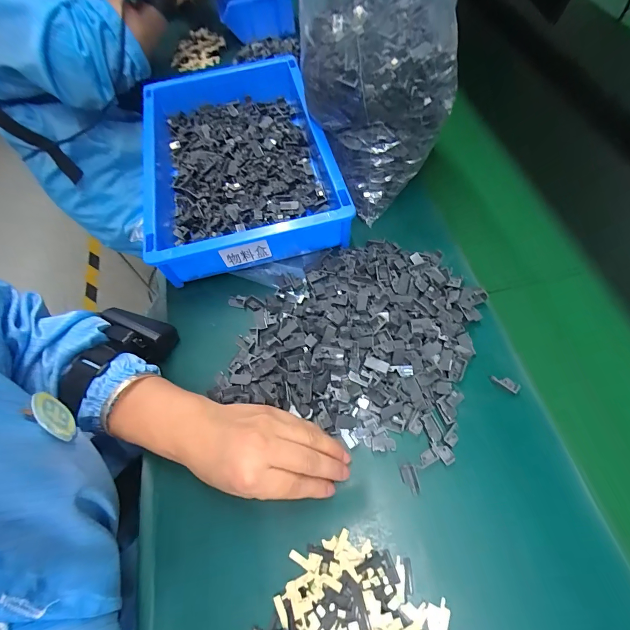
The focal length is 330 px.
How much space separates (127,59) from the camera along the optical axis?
0.53 m

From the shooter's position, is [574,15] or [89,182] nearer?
[574,15]

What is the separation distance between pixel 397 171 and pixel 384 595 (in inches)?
15.56

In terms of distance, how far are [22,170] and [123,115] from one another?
109.0 centimetres

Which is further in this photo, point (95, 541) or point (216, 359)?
point (216, 359)

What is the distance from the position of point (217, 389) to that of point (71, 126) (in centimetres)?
61.7

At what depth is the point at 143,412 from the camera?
27.3 centimetres

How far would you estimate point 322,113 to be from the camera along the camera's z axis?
14.38 inches

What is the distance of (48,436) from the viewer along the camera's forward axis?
0.21 m

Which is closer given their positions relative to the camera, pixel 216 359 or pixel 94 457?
pixel 94 457

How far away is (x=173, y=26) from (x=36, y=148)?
34.5cm

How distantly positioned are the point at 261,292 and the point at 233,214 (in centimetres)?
10.2

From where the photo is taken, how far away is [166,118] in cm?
47.1

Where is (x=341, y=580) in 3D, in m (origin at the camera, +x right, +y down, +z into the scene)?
(0.020, 0.195, 0.246)

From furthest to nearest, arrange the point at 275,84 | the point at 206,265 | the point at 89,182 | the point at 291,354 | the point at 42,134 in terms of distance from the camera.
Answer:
the point at 89,182 → the point at 42,134 → the point at 275,84 → the point at 206,265 → the point at 291,354

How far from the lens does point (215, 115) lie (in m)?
0.48

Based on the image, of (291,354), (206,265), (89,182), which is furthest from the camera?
(89,182)

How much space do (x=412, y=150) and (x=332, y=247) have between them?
138mm

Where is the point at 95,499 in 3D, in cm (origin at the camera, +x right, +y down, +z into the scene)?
(-14.6, 12.3, 22.3)

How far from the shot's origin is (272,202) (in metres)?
0.39

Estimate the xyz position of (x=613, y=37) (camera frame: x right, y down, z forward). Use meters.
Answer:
(0.497, -0.461, 0.557)

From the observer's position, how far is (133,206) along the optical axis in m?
0.69

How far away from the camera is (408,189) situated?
59.3 centimetres
